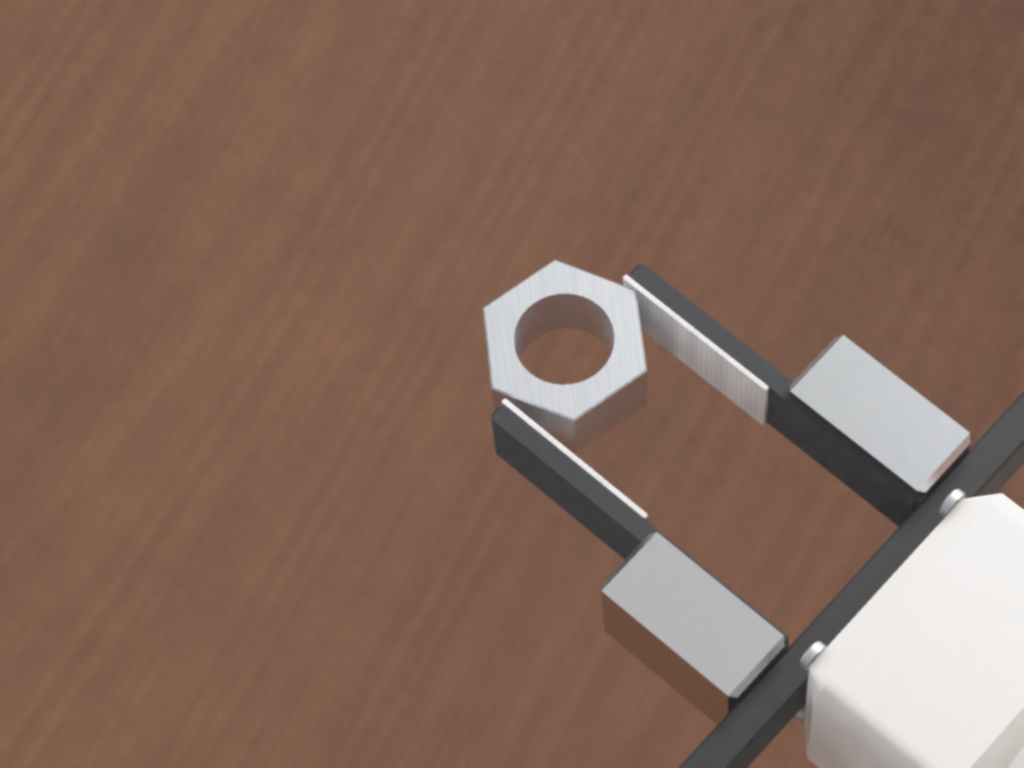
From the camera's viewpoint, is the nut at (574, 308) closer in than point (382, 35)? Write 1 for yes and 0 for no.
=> 1
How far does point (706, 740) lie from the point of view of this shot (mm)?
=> 513 millimetres
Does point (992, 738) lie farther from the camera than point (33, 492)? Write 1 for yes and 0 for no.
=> 0
